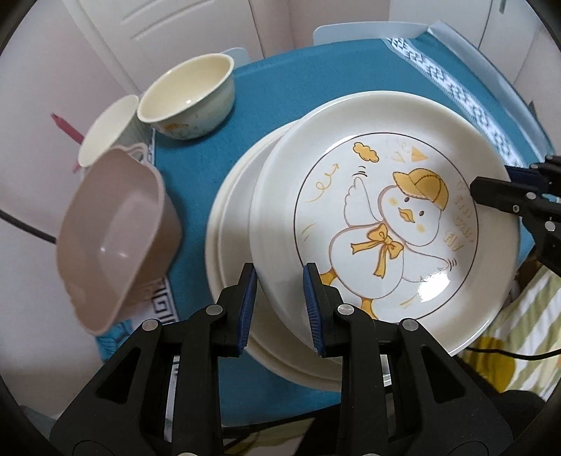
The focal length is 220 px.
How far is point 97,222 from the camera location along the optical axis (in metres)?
0.194

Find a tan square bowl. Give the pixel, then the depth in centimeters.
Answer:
[116,232], 20.4 centimeters

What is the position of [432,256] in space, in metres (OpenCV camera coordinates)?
(0.111, 0.025, 0.126)

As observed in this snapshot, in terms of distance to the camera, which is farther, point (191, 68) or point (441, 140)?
point (191, 68)

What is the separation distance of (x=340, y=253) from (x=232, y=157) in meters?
0.137

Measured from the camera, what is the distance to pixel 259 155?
157 millimetres

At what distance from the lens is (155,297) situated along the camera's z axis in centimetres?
17.8

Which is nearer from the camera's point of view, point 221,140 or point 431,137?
point 431,137

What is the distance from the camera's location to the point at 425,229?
0.441 ft

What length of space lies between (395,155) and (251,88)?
0.629 ft

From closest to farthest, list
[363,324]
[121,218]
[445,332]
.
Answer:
[363,324] → [445,332] → [121,218]

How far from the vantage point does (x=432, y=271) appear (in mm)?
122

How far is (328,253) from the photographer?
13.8cm

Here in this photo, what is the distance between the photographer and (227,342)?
0.066m

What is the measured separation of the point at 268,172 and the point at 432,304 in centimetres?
14.2

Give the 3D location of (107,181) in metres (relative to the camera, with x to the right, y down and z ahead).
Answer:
(-0.197, -0.047, 0.190)

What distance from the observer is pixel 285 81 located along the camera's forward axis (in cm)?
23.0

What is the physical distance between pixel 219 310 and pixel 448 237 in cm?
16.2

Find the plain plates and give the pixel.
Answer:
(231,225)
